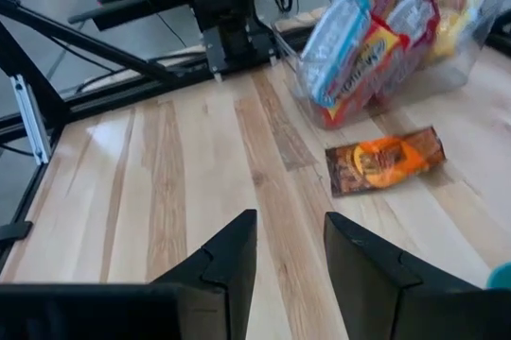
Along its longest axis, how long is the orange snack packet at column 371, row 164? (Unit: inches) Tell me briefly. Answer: 4.7 inches or so.
